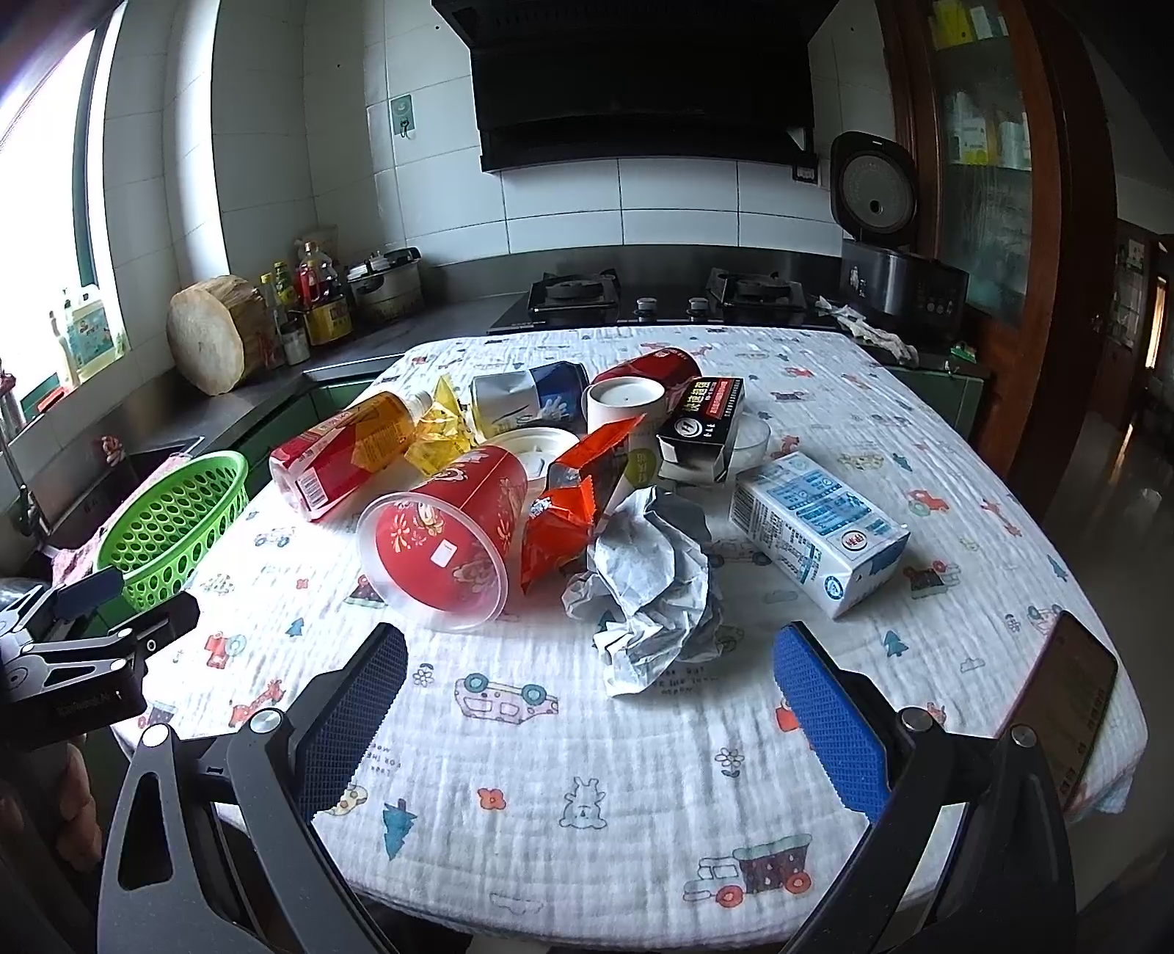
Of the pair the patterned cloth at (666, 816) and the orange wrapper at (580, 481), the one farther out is the orange wrapper.
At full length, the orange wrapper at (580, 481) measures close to 10.0 centimeters.
